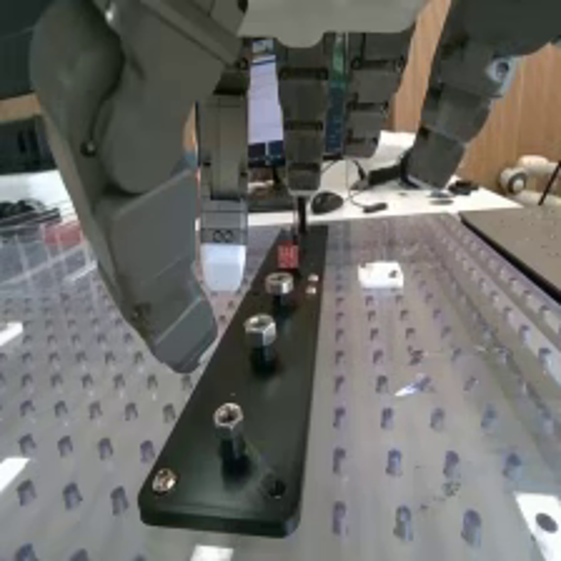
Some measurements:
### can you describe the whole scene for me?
a grey robot hand with several jointed fingers reaches down over a table with rows of holes in its surface. below it is a long dark plate with a line of silver hex nuts standing on it. behind that there's a white desk with a computer mouse and screens, and a wood-toned wall.

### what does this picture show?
it shows a robotic hand hovering over a long plate fitted with metal nuts on a perforated work table.

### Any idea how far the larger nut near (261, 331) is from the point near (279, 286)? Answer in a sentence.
The distance of the larger nut near (261, 331) from the point near (279, 286) is about 2.7 inches.

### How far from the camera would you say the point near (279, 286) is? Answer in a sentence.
The camera sees the point near (279, 286) at a depth of 10.9 inches.

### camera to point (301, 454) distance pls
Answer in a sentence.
By my estimate, point (301, 454) is 6.1 inches from the camera.

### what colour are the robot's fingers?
they're grey.

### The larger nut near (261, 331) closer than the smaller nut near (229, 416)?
No.

